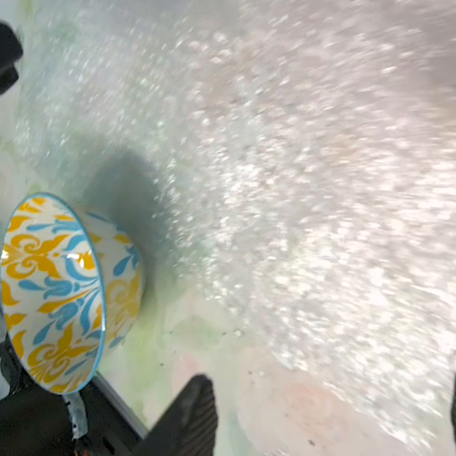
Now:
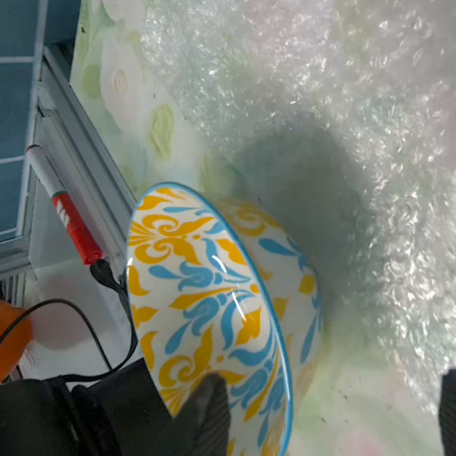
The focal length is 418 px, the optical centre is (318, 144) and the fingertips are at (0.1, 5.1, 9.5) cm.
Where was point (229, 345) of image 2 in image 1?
[87, 331]
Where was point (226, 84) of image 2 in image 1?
[71, 147]
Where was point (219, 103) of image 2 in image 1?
[68, 161]
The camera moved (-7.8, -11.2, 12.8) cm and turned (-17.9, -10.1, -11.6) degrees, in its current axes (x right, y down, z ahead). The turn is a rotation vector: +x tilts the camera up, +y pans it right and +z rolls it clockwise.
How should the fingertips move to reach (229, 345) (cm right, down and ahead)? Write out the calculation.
In image 1: (87, 331)
Lens distortion: small
With the camera's turn undone = (87, 331) rotated by (17.9, 10.1, 11.6) degrees = (171, 147)
Shift in y = 147 - 345 = -198 px
Pixels from centre = 147 - 144 = 3 px
Depth = (focal length * move down - pixels from centre * move ahead) / shift = (418 * (-11.2) - 3 * 12.8) / (-198) = (-4681.6 - 38.4) / (-198) = -4720 / (-198) = 23.8 cm
Right of the camera: about -5.0 cm
Down from the camera: about 10.7 cm
Offset = (right, down, depth) - fingertips = (-5.0, 10.7, 23.8) - (0.1, 5.1, 9.5) = (-5.1, 5.6, 14.3) cm
Would the fingertips close on that exact spot? no
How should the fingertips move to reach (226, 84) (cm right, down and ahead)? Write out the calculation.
In image 1: (71, 147)
Lens distortion: small
With the camera's turn undone = (71, 147) rotated by (17.9, 10.1, 11.6) degrees = (167, -24)
Shift in y = -24 - 84 = -108 px
Pixels from centre = -24 - 144 = -168 px
Depth = (focal length * move down - pixels from centre * move ahead) / shift = (418 * (-11.2) - (-168) * 12.8) / (-108) = (-4681.6 - (-2150.4)) / (-108) = -2531.2 / (-108) = 23.4 cm
Right of the camera: about -5.1 cm
Down from the camera: about -3.1 cm
Offset = (right, down, depth) - fingertips = (-5.1, -3.1, 23.4) - (0.1, 5.1, 9.5) = (-5.2, -8.2, 13.9) cm
Would the fingertips close on that exact spot? no
